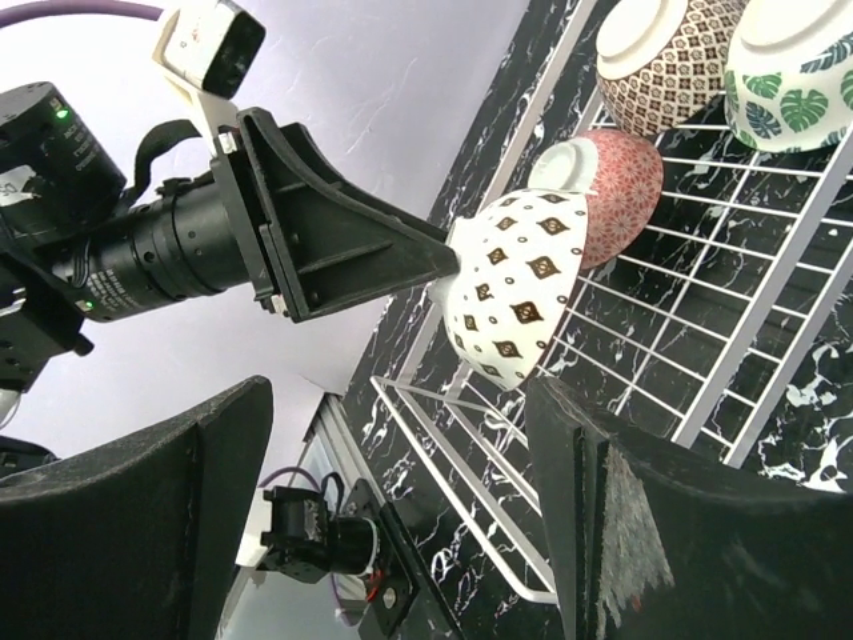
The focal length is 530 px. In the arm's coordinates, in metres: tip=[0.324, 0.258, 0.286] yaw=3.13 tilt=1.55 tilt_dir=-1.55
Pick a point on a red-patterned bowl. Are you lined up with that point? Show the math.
Red-patterned bowl: pixel (611, 166)
Spot straight below the gripper: (818, 530)
Error right in the image ≈ 0.004 m
Error up in the image ≈ 0.237 m
Image right, in the arm's axes = (cos(yaw), sin(yaw)) = (cos(3.13), sin(3.13)) = (-1.000, 0.012)
Image up, in the arm's axes = (-sin(yaw), cos(yaw)) = (-0.012, -1.000)
Move = error right × image right + error up × image up = 0.004 × (-1.000, 0.012) + 0.237 × (-0.012, -1.000) = (-0.007, -0.237) m
Goal = tip + move = (0.324, 0.258) + (-0.007, -0.237) = (0.317, 0.021) m
Length of the move = √((-0.007)² + (-0.237)²) = 0.237 m
Lined up (within 0.02 m)? 0.237 ≥ 0.02, so no
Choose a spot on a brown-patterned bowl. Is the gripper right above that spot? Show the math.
Brown-patterned bowl: pixel (661, 47)
Spot straight below the gripper: (818, 530)
Error right in the image ≈ 0.071 m (measured parallel to the ground, though from here the point appears left of the landing spot)
Error up in the image ≈ 0.292 m
Image right, in the arm's axes = (cos(yaw), sin(yaw)) = (cos(3.13), sin(3.13)) = (-1.000, 0.012)
Image up, in the arm's axes = (-sin(yaw), cos(yaw)) = (-0.012, -1.000)
Move = error right × image right + error up × image up = 0.071 × (-1.000, 0.012) + 0.292 × (-0.012, -1.000) = (-0.075, -0.291) m
Goal = tip + move = (0.324, 0.258) + (-0.075, -0.291) = (0.249, -0.033) m
Length of the move = √((-0.075)² + (-0.291)²) = 0.301 m
Lined up (within 0.02 m)? 0.301 ≥ 0.02, so no
